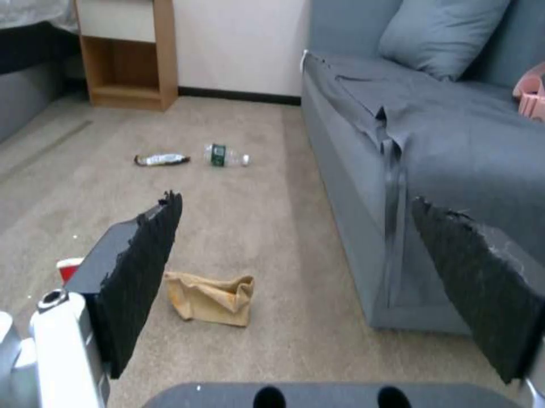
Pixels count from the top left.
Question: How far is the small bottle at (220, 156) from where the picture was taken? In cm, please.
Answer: Approximately 108.6 cm.

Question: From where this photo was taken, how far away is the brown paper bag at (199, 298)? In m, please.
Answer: Maybe 0.567 m.

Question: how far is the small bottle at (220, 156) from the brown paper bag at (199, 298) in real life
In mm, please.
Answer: Looks like 597 mm.

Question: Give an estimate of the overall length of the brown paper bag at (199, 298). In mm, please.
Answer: Around 166 mm, longest side.

